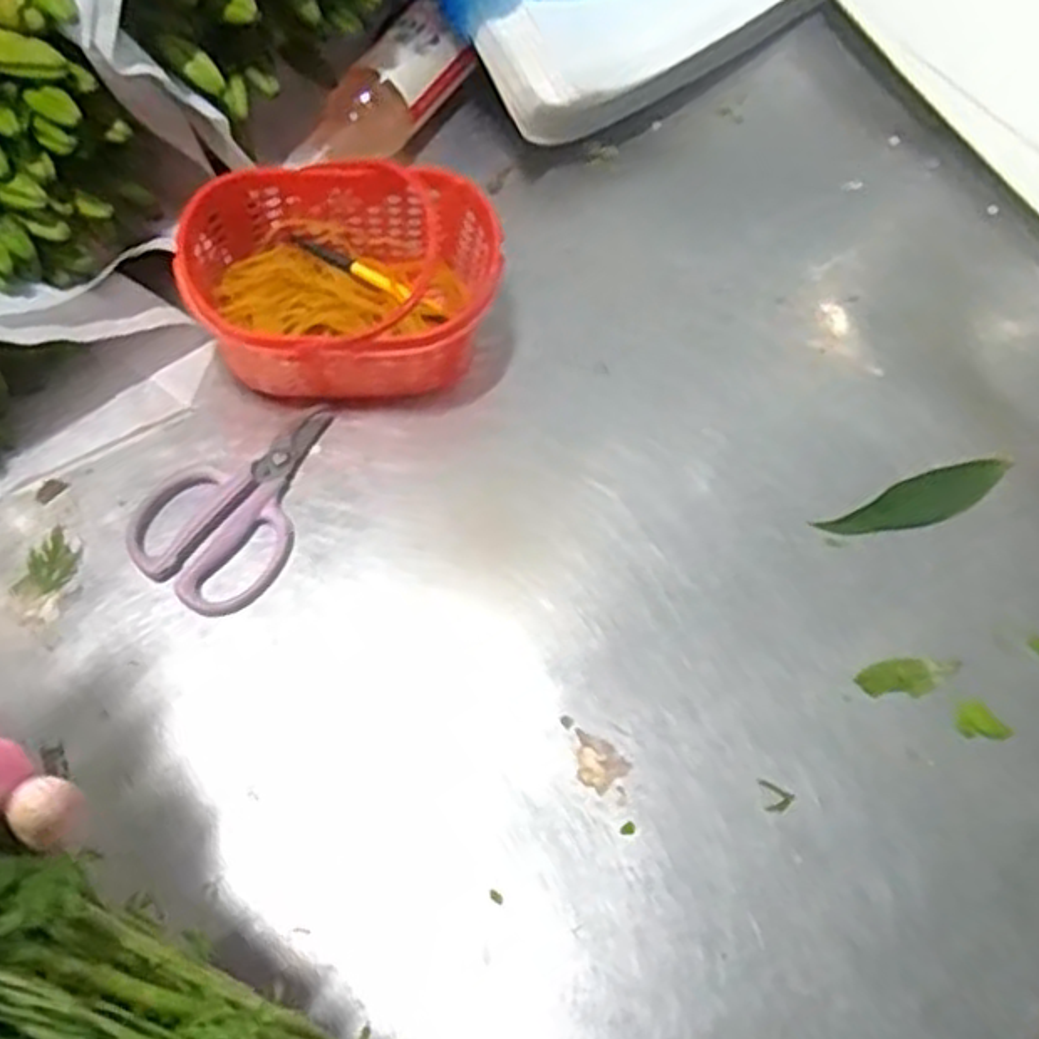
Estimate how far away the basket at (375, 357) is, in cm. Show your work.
Edges: (173, 278), (502, 278)
Actual size: about 21.9 cm
Apparent size = 502 - 173 = 329 px
Focal length: about 1050 px
Distance = focal length * actual size / apparent size = 1050 * 21.9 / 329 = 69.9 cm
